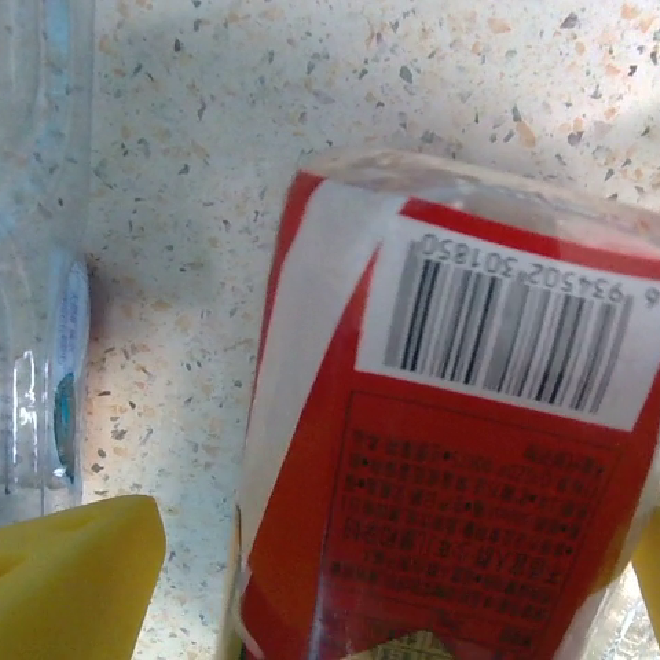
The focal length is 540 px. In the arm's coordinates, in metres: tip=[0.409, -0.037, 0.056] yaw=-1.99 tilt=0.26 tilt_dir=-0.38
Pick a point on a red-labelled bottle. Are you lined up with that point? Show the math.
Red-labelled bottle: at (486, 468)
Going straight down, the gripper lands at: (396, 525)
Offset right in the picture ≈ 0.012 m
Offset up in the picture ≈ 0.023 m
Picture right, in the arm's axes = (cos(yaw), sin(yaw)) = (cos(-1.99), sin(-1.99)) = (-0.407, -0.913)
Picture up, in the arm's axes = (-sin(yaw), cos(yaw)) = (0.913, -0.407)
Move = offset right × picture right + offset up × picture up = 0.012 × (-0.407, -0.913) + 0.023 × (0.913, -0.407) = (0.016, -0.020) m
New position = tip + move = (0.409, -0.037) + (0.016, -0.020) = (0.425, -0.057) m
Distance to move = √(0.016² + (-0.020)²) = 0.026 m
Lined up (within 0.02 m)? 0.026 ≥ 0.02, so no
